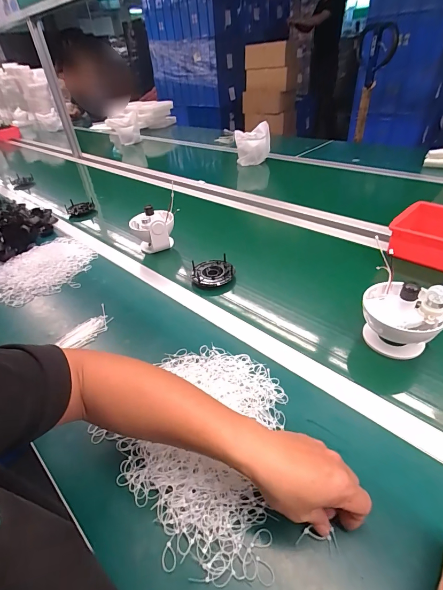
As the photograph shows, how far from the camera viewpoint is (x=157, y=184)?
1273 mm

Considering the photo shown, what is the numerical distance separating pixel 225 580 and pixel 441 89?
2.837 meters

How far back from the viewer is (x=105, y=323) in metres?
0.620

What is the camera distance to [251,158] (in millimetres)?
1339

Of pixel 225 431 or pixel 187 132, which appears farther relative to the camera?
pixel 187 132

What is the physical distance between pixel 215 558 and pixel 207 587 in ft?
0.080

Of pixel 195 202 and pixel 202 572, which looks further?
pixel 195 202

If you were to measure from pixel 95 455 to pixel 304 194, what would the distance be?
55.17 inches

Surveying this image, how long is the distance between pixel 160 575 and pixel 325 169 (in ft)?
4.856

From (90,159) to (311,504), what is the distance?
68.81 inches

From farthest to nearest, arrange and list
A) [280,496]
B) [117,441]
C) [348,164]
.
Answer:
[348,164] > [117,441] > [280,496]

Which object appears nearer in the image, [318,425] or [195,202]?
[318,425]

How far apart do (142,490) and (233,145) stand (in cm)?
171.6

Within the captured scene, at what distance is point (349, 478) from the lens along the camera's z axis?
0.298 meters

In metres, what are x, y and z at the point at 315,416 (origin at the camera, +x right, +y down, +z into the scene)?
(0.131, 0.172, 0.445)

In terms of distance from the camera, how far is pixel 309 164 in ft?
4.629

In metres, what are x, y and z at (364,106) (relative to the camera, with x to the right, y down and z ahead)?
(0.906, -1.198, 2.058)

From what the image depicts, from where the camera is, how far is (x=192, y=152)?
2.110 m

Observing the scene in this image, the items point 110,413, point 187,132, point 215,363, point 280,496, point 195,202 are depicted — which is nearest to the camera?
point 280,496

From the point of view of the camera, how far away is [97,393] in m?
0.334

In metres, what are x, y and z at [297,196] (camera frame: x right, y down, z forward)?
(0.355, -0.463, 1.507)

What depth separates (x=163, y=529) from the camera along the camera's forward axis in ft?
1.122

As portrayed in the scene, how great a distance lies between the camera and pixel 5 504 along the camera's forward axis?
22.4cm
